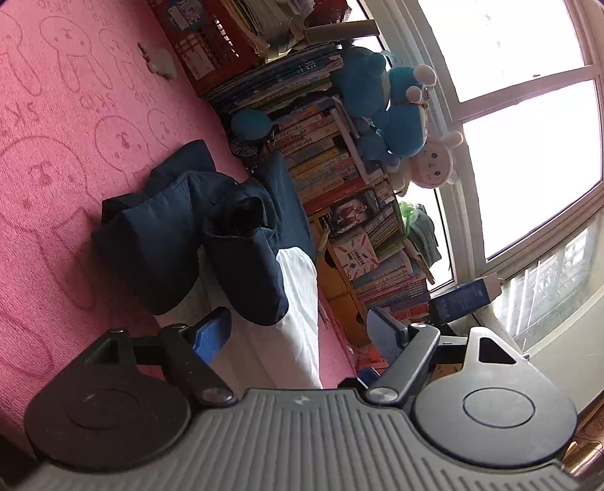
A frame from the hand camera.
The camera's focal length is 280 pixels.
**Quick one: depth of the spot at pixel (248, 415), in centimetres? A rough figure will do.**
~5 centimetres

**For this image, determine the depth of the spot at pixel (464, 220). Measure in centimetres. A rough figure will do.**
~91 centimetres

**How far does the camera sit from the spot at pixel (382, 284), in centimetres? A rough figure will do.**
~81 centimetres

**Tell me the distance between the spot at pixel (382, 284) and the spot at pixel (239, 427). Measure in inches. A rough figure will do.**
~32 inches

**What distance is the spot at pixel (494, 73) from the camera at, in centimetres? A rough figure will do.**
~66 centimetres

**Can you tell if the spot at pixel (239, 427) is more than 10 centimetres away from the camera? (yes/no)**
no

